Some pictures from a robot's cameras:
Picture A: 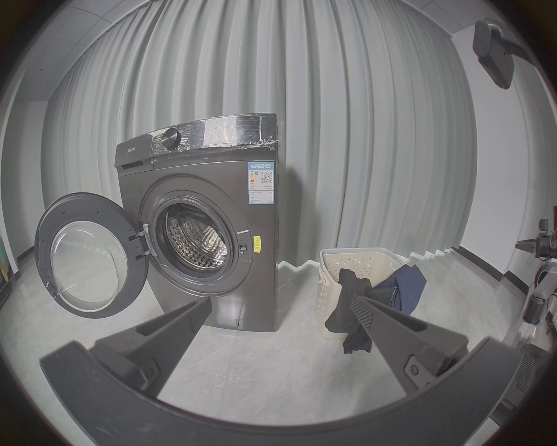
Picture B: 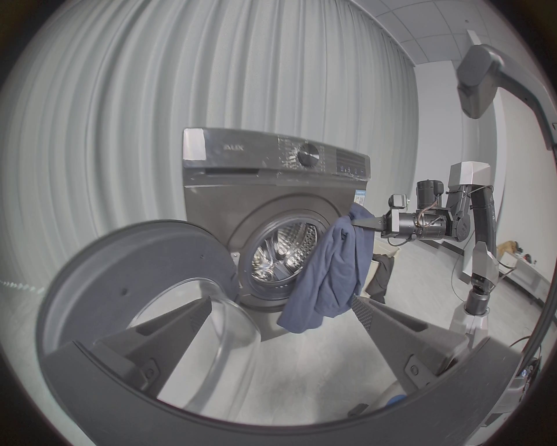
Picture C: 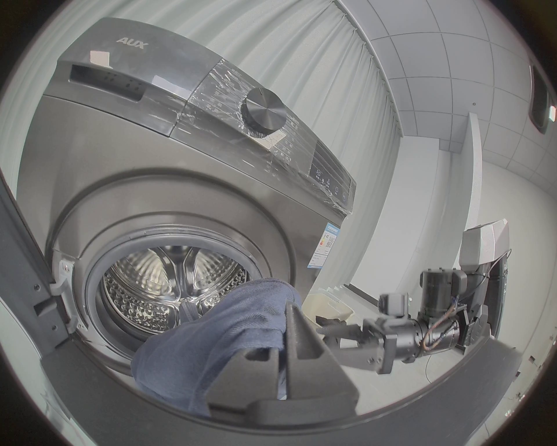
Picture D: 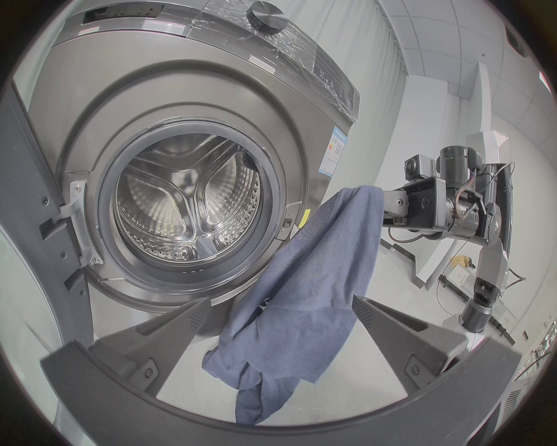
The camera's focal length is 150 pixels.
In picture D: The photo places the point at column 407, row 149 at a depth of 1.612 m.
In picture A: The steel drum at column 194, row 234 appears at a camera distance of 0.686 m.
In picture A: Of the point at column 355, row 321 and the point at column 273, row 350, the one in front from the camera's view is the point at column 355, row 321.
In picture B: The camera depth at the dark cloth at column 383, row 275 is 0.668 m.
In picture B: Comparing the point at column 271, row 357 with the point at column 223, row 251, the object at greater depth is the point at column 271, row 357.
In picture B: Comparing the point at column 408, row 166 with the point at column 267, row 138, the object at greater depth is the point at column 408, row 166.
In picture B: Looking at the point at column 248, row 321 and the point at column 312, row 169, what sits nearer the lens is the point at column 248, row 321.
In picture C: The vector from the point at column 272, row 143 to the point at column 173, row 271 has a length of 0.497 m.
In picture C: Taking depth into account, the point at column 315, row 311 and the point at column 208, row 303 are 0.679 m apart.
